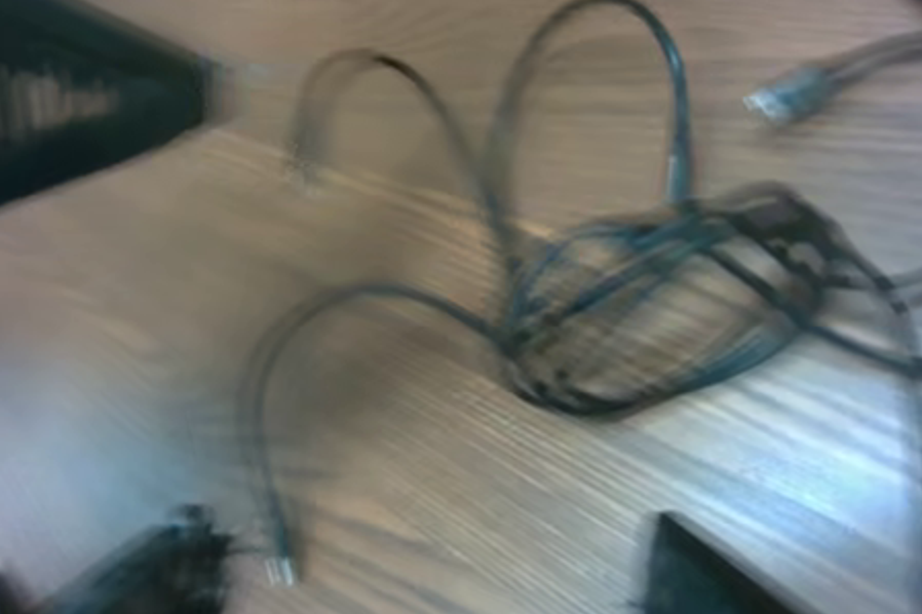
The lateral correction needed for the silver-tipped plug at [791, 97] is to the right.
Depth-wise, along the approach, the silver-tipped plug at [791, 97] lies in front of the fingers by 23.4 centimeters.
